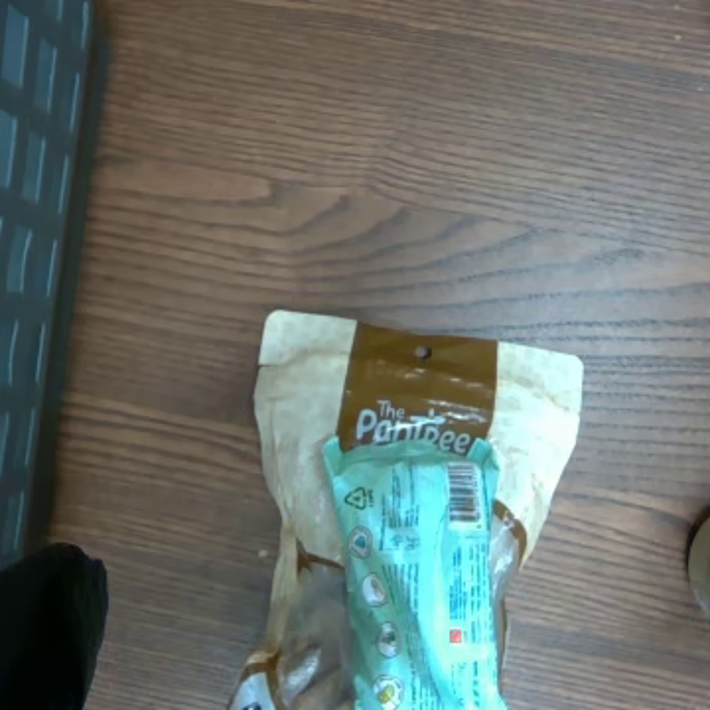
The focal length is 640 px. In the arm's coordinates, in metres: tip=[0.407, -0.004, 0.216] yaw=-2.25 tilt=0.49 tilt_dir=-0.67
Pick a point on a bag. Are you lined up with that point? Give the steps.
Bag: pixel (423, 395)
Going straight down, the gripper lands at: (404, 450)
Offset right in the image ≈ 0.008 m
Offset up in the image ≈ 0.023 m
Image right, in the arm's axes = (cos(yaw), sin(yaw)) = (cos(-2.25), sin(-2.25)) = (-0.628, -0.778)
Image up, in the arm's axes = (-sin(yaw), cos(yaw)) = (0.778, -0.628)
Move = offset right × image right + offset up × image up = 0.008 × (-0.628, -0.778) + 0.023 × (0.778, -0.628) = (0.013, -0.021) m
Goal = tip + move = (0.407, -0.004) + (0.013, -0.021) = (0.420, -0.025) m
Distance to move = √(0.013² + (-0.021)²) = 0.025 m
Lined up (within 0.02 m)? 0.025 ≥ 0.02, so no
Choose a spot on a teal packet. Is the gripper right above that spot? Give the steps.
Teal packet: pixel (413, 553)
Going straight down, the gripper lands at: (404, 450)
Offset right in the image ≈ 0.003 m
Offset up in the image ≈ -0.041 m
Image right, in the arm's axes = (cos(yaw), sin(yaw)) = (cos(-2.25), sin(-2.25)) = (-0.628, -0.778)
Image up, in the arm's axes = (-sin(yaw), cos(yaw)) = (0.778, -0.628)
Move = offset right × image right + offset up × image up = 0.003 × (-0.628, -0.778) + (-0.041) × (0.778, -0.628) = (-0.034, 0.023) m
Goal = tip + move = (0.407, -0.004) + (-0.034, 0.023) = (0.373, 0.019) m
Distance to move = √((-0.034)² + 0.023²) = 0.041 m
Lined up (within 0.02 m)? 0.041 ≥ 0.02, so no
